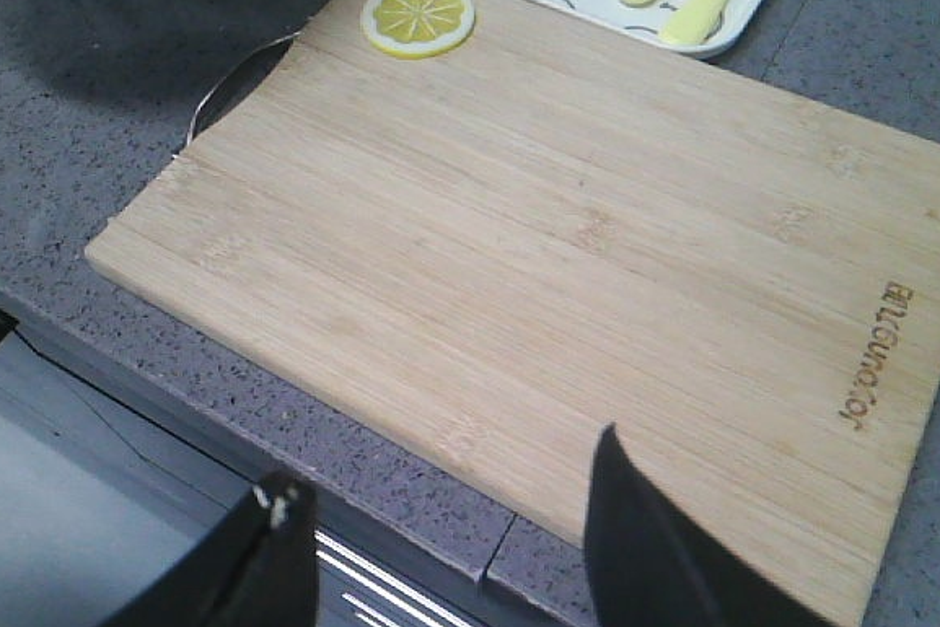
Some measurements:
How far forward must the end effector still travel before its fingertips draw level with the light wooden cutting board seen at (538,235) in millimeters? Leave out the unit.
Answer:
236
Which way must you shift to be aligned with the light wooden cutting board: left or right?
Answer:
right
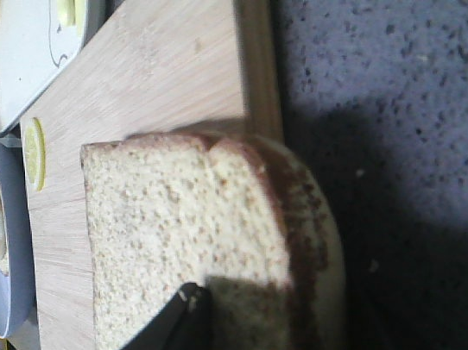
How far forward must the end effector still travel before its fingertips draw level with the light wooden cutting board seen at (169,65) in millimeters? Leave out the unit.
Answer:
81
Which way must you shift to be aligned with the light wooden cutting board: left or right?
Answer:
left
